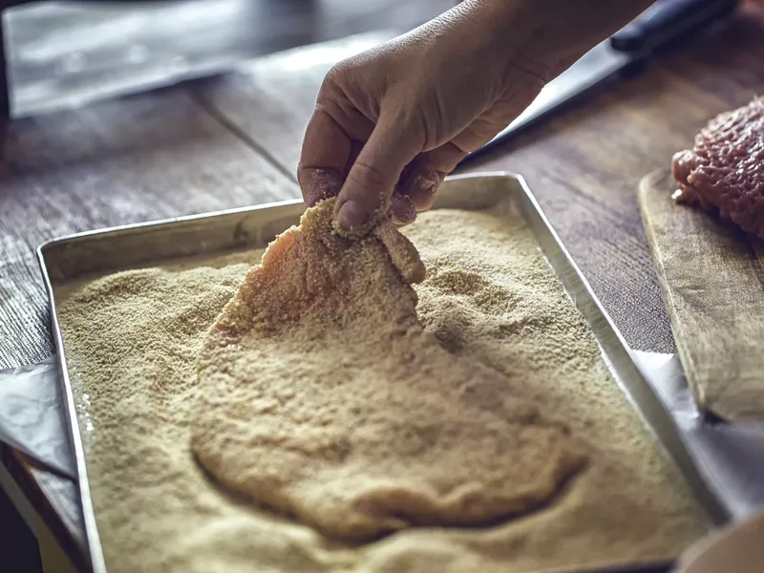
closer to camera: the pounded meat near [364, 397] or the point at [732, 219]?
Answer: pounded meat near [364, 397]
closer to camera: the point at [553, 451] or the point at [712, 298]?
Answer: point at [553, 451]
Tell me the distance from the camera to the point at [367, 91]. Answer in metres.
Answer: 0.672
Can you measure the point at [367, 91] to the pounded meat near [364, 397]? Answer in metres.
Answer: 0.176
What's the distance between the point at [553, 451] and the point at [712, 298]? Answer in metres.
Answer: 0.178
